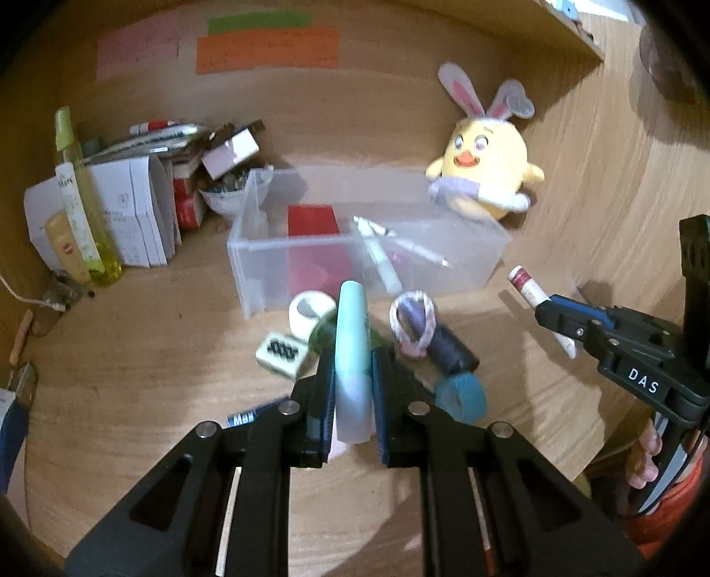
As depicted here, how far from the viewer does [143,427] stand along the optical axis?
0.136 metres

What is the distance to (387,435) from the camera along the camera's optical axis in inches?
2.69

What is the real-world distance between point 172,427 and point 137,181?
23.0cm

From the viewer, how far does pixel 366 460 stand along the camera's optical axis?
5.89 inches

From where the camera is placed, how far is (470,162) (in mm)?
355

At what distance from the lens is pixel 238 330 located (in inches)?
8.55

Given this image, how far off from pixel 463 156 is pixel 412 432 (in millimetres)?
411

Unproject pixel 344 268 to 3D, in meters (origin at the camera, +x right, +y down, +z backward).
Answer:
(-0.008, -0.015, -0.220)

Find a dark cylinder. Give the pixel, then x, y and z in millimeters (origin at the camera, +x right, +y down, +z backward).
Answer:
(453,355), at (73, 51, -188)

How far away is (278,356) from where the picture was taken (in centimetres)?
18.5

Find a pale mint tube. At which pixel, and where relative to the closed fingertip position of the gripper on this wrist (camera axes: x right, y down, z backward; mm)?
(353,355), offset (0, -6, 20)

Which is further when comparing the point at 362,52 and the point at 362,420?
the point at 362,52

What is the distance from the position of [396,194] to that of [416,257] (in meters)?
0.159

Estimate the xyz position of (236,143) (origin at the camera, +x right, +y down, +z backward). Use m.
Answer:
(-0.149, -0.181, -0.287)

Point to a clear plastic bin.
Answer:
[471, 262]

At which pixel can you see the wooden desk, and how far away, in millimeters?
(133, 355), 177 millimeters

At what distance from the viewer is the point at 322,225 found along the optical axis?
29.2cm

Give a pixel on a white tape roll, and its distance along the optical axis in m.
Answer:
(311, 309), 0.224 m

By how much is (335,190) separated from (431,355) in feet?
0.762

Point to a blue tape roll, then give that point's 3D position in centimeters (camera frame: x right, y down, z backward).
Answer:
(462, 395), at (7.1, 7.2, -16.0)

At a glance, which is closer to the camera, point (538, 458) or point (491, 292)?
point (538, 458)

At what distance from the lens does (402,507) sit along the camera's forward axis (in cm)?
12.6

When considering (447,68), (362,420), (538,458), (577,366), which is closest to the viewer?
(538,458)
